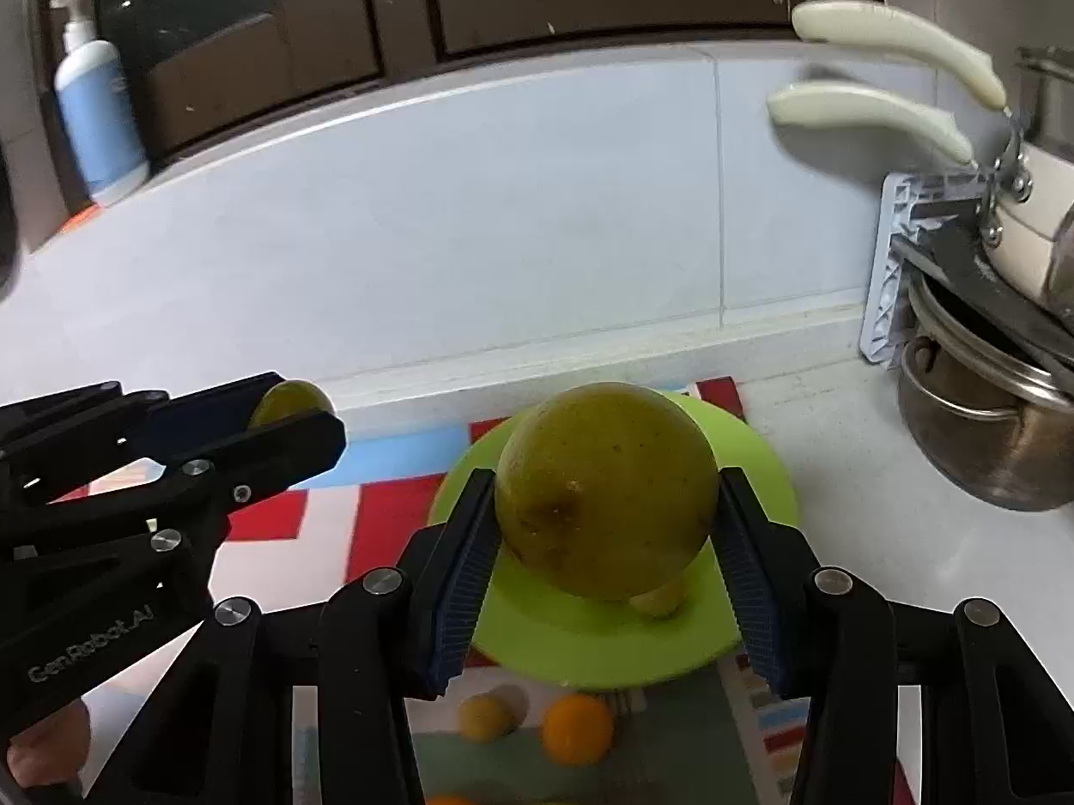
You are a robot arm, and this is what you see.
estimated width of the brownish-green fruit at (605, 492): 4.6 centimetres.
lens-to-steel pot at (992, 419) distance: 23.3 centimetres.
